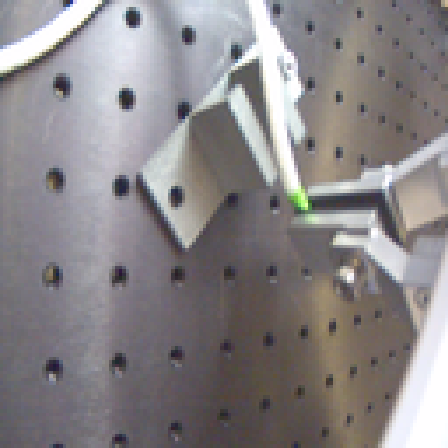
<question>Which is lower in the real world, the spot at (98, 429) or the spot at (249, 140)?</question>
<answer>the spot at (98, 429)</answer>
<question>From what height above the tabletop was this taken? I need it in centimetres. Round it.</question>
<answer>approx. 13 cm</answer>
